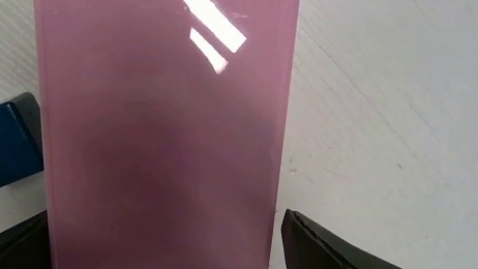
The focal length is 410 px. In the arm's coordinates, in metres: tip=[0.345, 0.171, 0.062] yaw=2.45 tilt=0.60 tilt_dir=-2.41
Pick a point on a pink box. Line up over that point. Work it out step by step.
Pink box: at (170, 76)
Spot straight below the gripper: (173, 219)
Error right in the image ≈ -0.002 m
Error up in the image ≈ 0.053 m
Image right, in the arm's axes = (cos(yaw), sin(yaw)) = (cos(2.45), sin(2.45)) = (-0.770, 0.638)
Image up, in the arm's axes = (-sin(yaw), cos(yaw)) = (-0.638, -0.770)
Move = error right * image right + error up * image up = -0.002 * (-0.770, 0.638) + 0.053 * (-0.638, -0.770) = (-0.032, -0.042) m
Goal = tip + move = (0.345, 0.171) + (-0.032, -0.042) = (0.313, 0.129) m
Length of the move = sqrt((-0.032)^2 + (-0.042)^2) = 0.053 m
Lined up before the move (within 0.02 m)? 0.053 >= 0.02, so no
